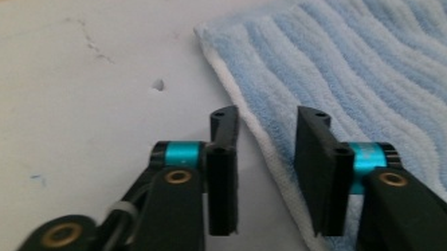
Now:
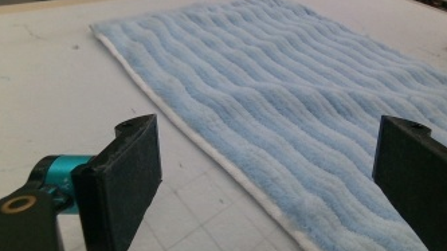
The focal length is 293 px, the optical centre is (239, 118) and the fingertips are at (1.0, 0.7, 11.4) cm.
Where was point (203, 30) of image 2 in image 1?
[401, 43]
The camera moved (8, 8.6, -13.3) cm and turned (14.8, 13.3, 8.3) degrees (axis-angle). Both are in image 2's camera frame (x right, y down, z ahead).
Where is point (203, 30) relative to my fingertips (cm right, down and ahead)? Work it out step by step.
Match in image 1: (401, 43)
Lens distortion: small
Corrected for the turn = (401, 43) rotated by (-14.8, -13.3, -8.3) degrees = (311, 108)
Shift in x = 311 - 203 = 108 px
Pixels from centre = 311 - 239 = 72 px
Depth = (focal length × move right - pixels from centre × move ahead) / shift = (293 × 8 - 72 × (-13.3)) / 108 = (2344 - (-957.6)) / 108 = 3301.6 / 108 = 30.6 cm
Right of the camera = (x - centre x) × depth / focal length = (203 - 239) × 30.6 / 293 = -3.8 cm
Down from the camera = (y - centre y) × depth / focal length = (30 - 118) × 30.6 / 293 = -9.2 cm
From the fingertips = (right, down, depth) - fingertips = (-3.8, -9.2, 30.6) - (1.0, 0.7, 11.4) = (-4.8, -9.9, 19.2) cm
Would closing now pinch that exact spot? no
